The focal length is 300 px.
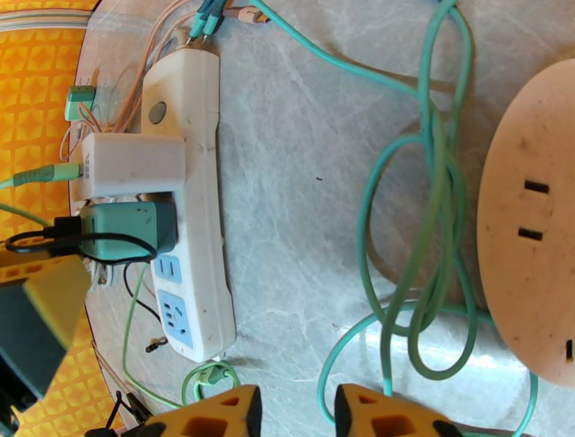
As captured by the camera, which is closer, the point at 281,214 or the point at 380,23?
the point at 380,23

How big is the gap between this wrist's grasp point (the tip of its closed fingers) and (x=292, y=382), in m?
0.081

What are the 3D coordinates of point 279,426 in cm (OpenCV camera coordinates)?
(-1.2, 13.3, 17.8)

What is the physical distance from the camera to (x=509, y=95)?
77 millimetres

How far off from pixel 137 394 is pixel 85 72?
53.4 cm

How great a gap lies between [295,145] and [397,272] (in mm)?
72

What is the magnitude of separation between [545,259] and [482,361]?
0.061 m

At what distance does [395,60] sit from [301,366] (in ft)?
0.516

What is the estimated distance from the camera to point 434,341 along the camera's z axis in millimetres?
110

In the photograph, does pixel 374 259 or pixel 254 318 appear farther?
pixel 254 318

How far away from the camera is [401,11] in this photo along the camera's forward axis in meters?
0.092

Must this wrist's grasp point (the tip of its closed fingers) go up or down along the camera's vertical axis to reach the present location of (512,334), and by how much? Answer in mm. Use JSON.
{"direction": "up", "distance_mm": 20}

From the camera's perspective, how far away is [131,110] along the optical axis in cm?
22.4

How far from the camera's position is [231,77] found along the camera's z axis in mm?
151

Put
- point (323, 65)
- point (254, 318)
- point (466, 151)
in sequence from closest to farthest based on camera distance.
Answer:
point (466, 151) < point (323, 65) < point (254, 318)

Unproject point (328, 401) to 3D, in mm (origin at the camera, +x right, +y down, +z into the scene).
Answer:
(17, 92, 149)

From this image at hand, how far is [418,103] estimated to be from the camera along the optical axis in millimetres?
99

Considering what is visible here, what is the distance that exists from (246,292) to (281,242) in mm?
42

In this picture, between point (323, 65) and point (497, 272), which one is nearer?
point (497, 272)

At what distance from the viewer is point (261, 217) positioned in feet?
0.505

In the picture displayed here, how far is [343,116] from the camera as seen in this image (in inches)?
4.67

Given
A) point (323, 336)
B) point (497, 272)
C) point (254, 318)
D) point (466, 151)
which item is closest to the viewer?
point (497, 272)

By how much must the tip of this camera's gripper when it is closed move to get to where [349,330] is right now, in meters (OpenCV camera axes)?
(0.021, -0.007, 0.037)

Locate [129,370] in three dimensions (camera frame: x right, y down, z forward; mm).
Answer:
(-253, 205, 367)

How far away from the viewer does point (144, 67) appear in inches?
8.06

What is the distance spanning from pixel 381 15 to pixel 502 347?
5.73 inches

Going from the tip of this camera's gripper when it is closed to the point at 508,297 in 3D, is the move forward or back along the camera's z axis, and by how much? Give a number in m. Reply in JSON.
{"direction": "back", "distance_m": 0.023}
